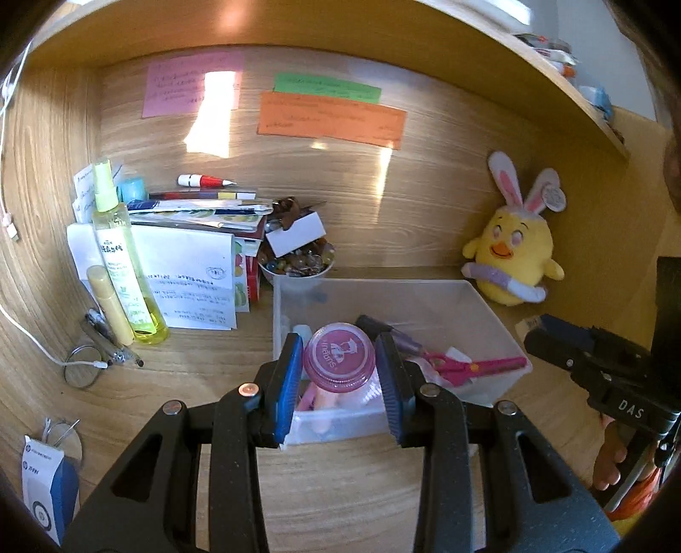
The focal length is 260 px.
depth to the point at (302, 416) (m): 0.155
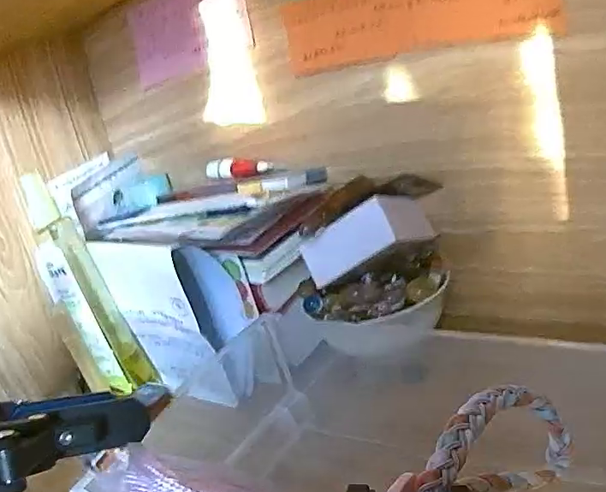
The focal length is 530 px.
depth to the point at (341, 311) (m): 0.355
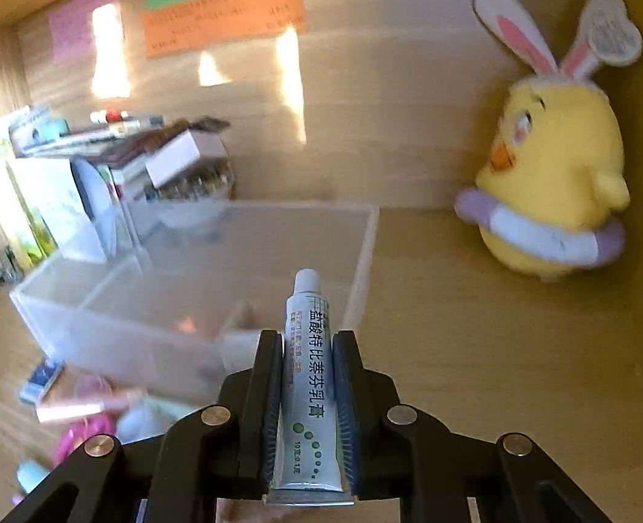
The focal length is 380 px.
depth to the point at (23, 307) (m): 0.222
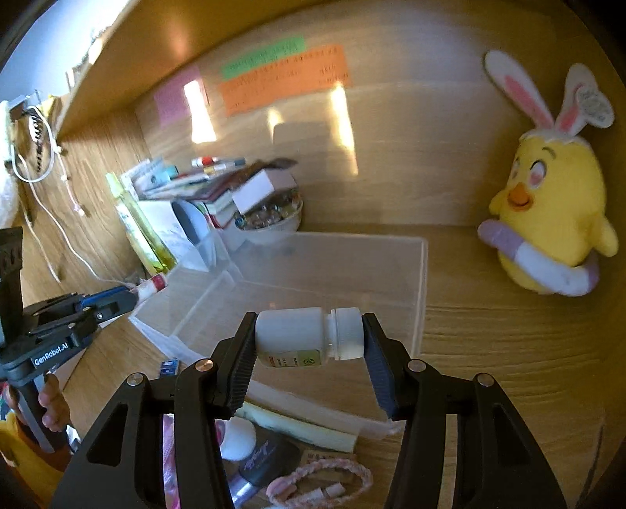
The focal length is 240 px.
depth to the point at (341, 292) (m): 0.269
